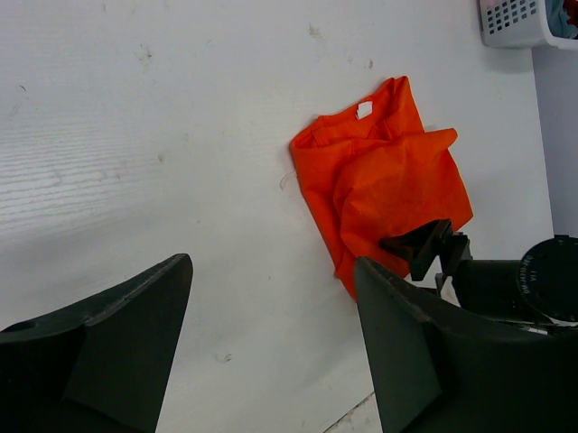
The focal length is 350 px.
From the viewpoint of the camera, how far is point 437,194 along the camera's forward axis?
0.50 m

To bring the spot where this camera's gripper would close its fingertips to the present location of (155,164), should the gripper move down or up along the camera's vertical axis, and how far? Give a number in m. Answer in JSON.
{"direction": "up", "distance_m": 0.065}

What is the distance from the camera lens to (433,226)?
0.38 m

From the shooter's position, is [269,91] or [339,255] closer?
[269,91]

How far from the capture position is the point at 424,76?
511mm

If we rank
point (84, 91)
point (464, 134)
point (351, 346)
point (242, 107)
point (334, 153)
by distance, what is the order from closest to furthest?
point (84, 91)
point (242, 107)
point (334, 153)
point (351, 346)
point (464, 134)

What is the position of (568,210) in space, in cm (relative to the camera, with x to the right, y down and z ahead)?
(65.5, -2.6, 80.5)

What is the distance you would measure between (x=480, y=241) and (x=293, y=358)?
16.07 inches

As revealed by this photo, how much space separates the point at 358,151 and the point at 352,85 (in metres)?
0.09

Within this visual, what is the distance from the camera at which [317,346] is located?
0.39m

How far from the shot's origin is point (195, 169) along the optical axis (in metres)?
0.31

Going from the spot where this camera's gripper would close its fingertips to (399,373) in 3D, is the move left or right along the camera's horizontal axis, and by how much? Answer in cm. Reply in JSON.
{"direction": "right", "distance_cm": 3.6}

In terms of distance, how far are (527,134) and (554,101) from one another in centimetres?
14.4

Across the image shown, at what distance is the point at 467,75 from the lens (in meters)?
0.58

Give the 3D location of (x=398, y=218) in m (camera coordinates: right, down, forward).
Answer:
(0.143, -0.004, 0.444)

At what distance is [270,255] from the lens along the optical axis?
357 millimetres

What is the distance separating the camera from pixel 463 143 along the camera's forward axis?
0.57 m

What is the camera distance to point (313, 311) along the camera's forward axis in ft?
1.28

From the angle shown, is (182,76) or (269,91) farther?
(269,91)

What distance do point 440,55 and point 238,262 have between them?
17.82 inches

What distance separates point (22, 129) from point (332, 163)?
0.891ft

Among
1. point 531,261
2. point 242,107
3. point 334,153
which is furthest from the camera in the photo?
point 334,153

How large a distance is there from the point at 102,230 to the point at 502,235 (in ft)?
2.16

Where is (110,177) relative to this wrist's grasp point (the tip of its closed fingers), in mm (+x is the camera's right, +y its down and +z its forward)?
(-130, -52, 124)

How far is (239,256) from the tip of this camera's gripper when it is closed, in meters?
0.19

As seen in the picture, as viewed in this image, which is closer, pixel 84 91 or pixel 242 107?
pixel 84 91

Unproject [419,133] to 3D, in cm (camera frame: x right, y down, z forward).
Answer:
(17.7, -11.7, 46.3)
